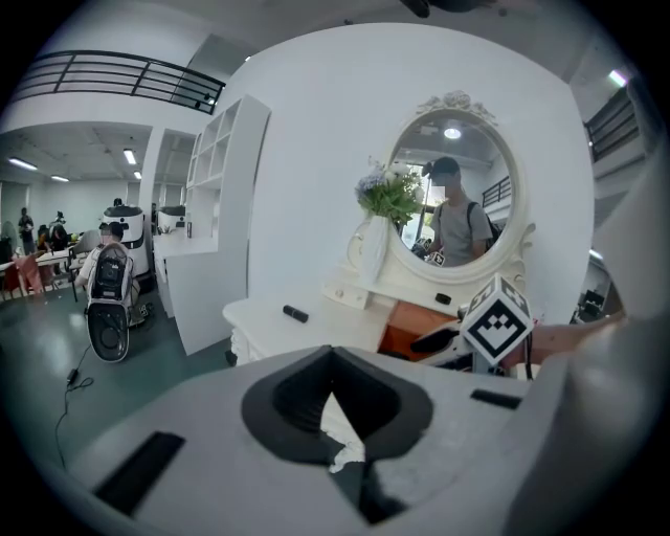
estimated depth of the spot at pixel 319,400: 80mm.
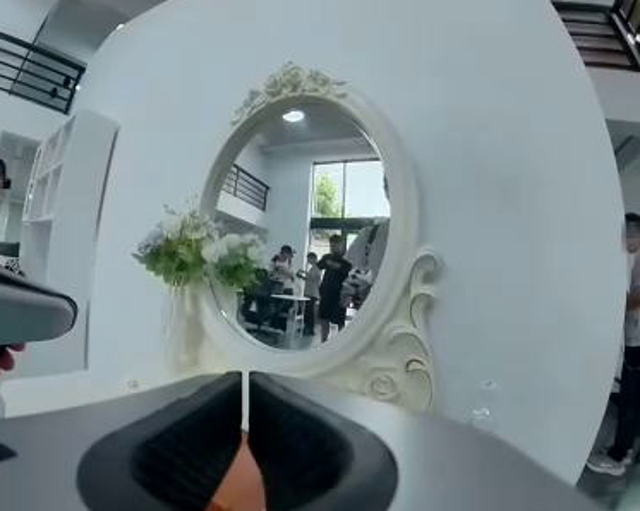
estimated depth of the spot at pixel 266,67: 640mm.
